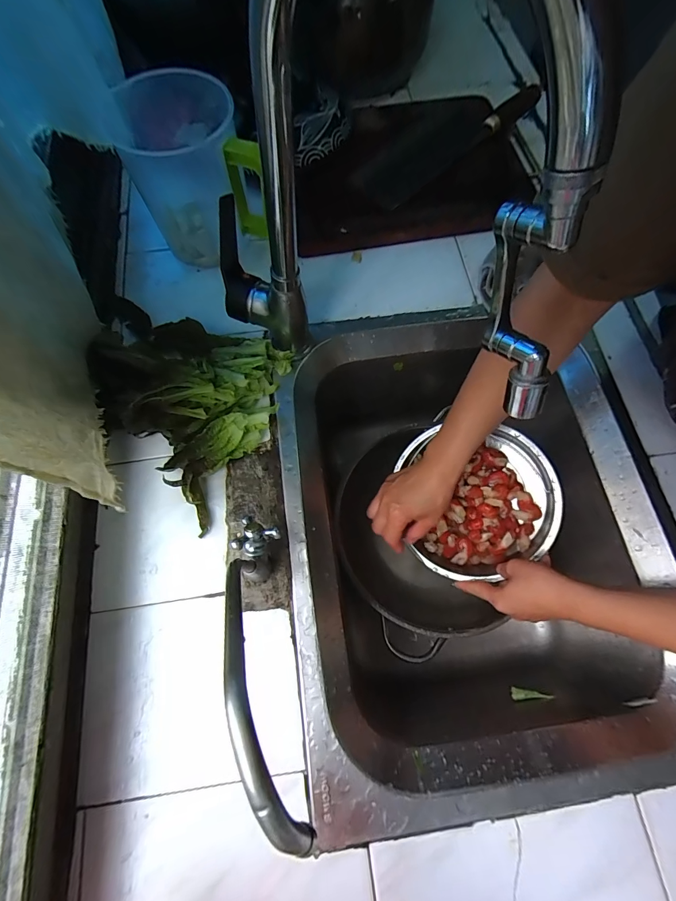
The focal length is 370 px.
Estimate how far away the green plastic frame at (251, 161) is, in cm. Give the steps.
Opposite edges: (240, 138), (254, 237)
Real size ≈ 11.8 cm
Apparent size = sqrt((254 - 240)^2 + (237 - 138)^2) = 100 px
Depth = focal length * real size / apparent size = 370 * 11.8 / 100 = 43.7 cm
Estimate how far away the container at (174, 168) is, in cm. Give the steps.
Opposite edges: (176, 69), (189, 265)
Real size ≈ 24.0 cm
Apparent size = sqrt((189 - 176)^2 + (265 - 69)^2) = 196 px
Depth = focal length * real size / apparent size = 370 * 24.0 / 196 = 45.3 cm
